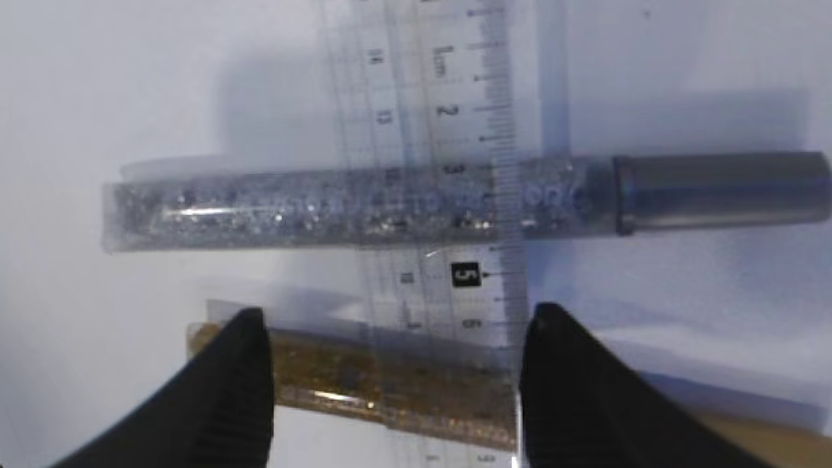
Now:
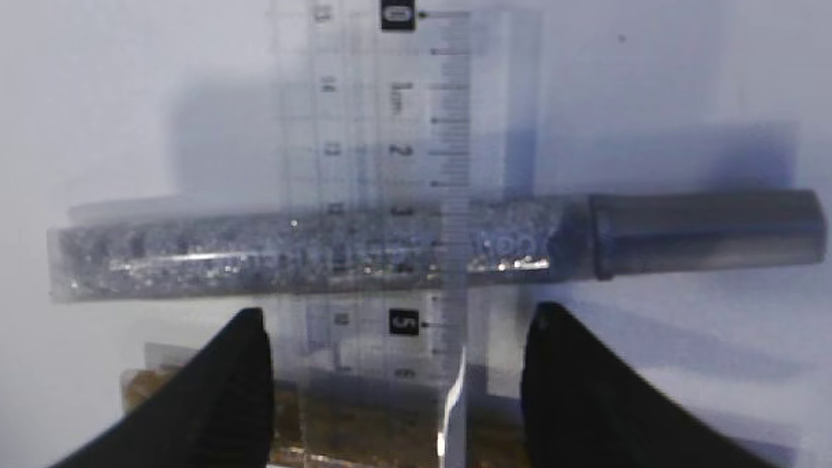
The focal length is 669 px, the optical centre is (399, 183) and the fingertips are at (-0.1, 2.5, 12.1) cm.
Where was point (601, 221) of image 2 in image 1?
[624, 178]
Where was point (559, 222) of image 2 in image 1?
[583, 176]
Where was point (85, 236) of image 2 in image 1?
[138, 189]
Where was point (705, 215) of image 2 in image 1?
[720, 174]
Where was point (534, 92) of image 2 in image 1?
[563, 59]
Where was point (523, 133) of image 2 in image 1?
[556, 97]
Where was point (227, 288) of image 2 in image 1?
[273, 237]
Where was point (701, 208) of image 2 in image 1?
[717, 167]
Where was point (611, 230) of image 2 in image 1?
[633, 187]
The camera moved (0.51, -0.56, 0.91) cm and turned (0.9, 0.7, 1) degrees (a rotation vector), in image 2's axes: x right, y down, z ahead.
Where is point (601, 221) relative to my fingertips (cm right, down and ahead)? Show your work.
Same point in image 1: (624, 178)
Lens distortion: small
With the camera's turn undone = (624, 178) rotated by (-0.9, -0.7, -1) degrees = (615, 185)
Parallax in y = 185 - 221 = -36 px
Pixels from centre = 185 - 183 = 2 px
Depth = (focal length · move down - pixels from centre · move ahead) / parallax = (669 · (-0.56) - 2 · 0.91) / (-36) = (-374.64 - 1.82) / (-36) = -376.46 / (-36) = 10.5 cm
Right of the camera = (x - centre x) · depth / focal length = (601 - 399) · 10.5 / 669 = 3.2 cm
Down from the camera = (y - centre y) · depth / focal length = (221 - 183) · 10.5 / 669 = 0.6 cm
From the fingertips = (right, down, depth) - fingertips = (3.2, 0.6, 10.5) - (-0.1, 2.5, 12.1) = (3.3, -1.9, -1.6) cm
Is that point where the fingertips would close? no
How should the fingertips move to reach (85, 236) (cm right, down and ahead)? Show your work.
Same point in image 1: (138, 189)
Lens distortion: small
With the camera's turn undone = (138, 189) rotated by (-0.9, -0.7, -1) degrees = (129, 204)
Parallax in x = 129 - 85 = 44 px
Pixels from centre = 129 - 399 = -270 px
Depth = (focal length · move right - pixels from centre · move ahead) / parallax = (669 · 0.51 - (-270) · 0.91) / 44 = (341.19 - (-245.7)) / 44 = 586.89 / 44 = 13.3 cm
Right of the camera = (x - centre x) · depth / focal length = (85 - 399) · 13.3 / 669 = -6.2 cm
Down from the camera = (y - centre y) · depth / focal length = (236 - 183) · 13.3 / 669 = 1.1 cm
From the fingertips = (right, down, depth) - fingertips = (-6.2, 1.1, 13.3) - (-0.1, 2.5, 12.1) = (-6.1, -1.4, 1.2) cm
Is that point where the fingertips would close? no
